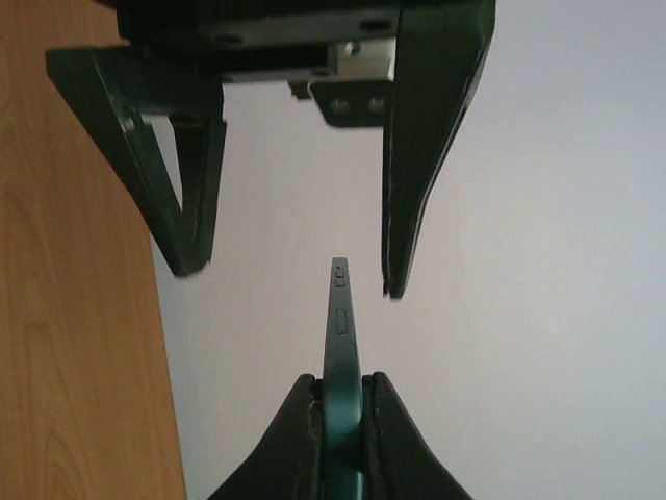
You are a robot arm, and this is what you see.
Please compare the case at (340, 313) and the point at (609, 190) and say which is nearer to the camera.
=> case at (340, 313)
Find the distance between the point at (431, 105) and the camera. I need it in mm. Digits only.
=> 94
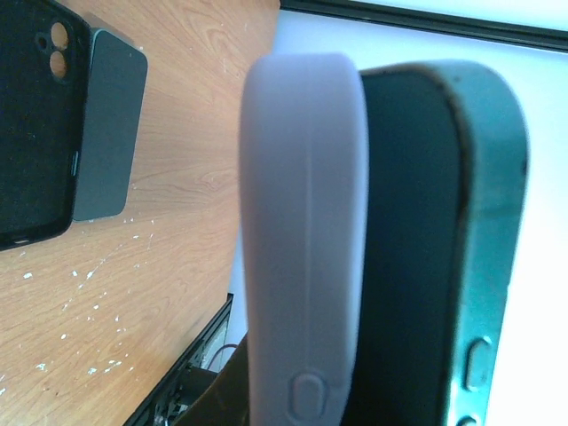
Please compare the grey phone at (107, 124) and the pale lavender phone case at (302, 223) and say which is nearer to the camera.
=> pale lavender phone case
Find the distance between the point at (112, 404) and the camera. I need it in mm. Digits only.
=> 403
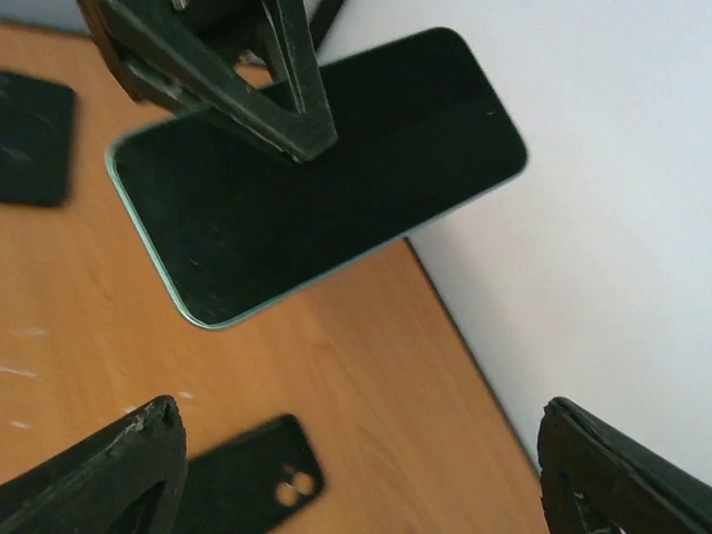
Please compare the point at (61, 115) and the phone at (334, 167) and say which is nearer to the camera.
=> phone at (334, 167)
Find the distance between the dark slab at (33, 139) and the camera. I need it in mm. Digits only.
=> 383
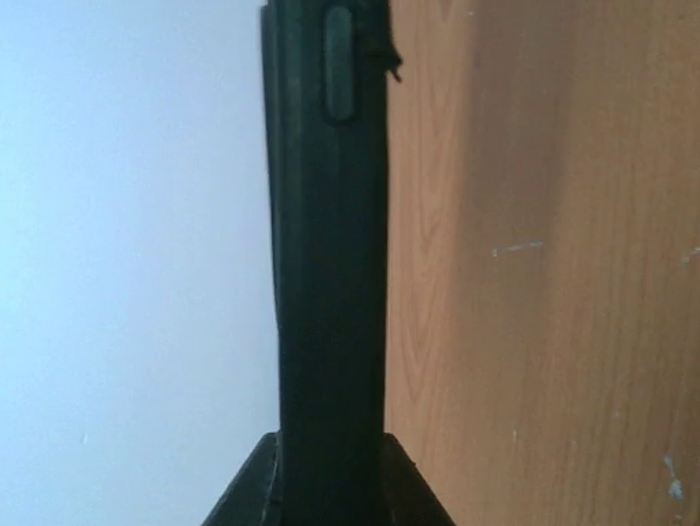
Please compare the case at (327, 280) and the point at (30, 208) and say which is nearer to the camera.
=> case at (327, 280)
Find the distance between the point at (207, 462) and the camera. I need it in mm. Digits only.
=> 534
